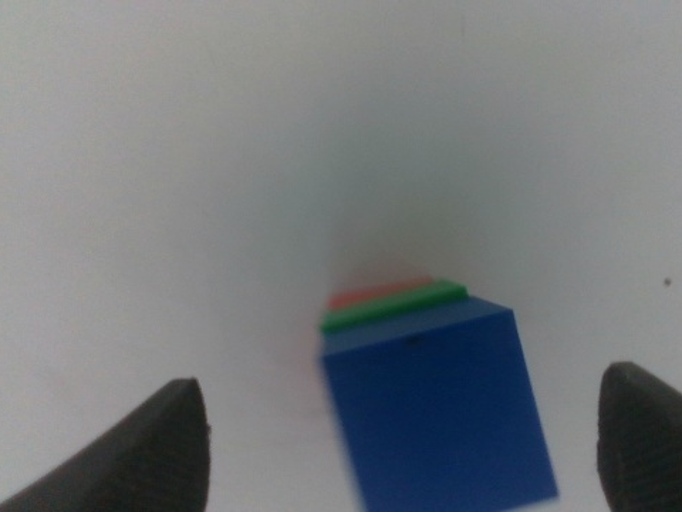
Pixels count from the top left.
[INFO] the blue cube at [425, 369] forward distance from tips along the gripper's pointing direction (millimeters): 55
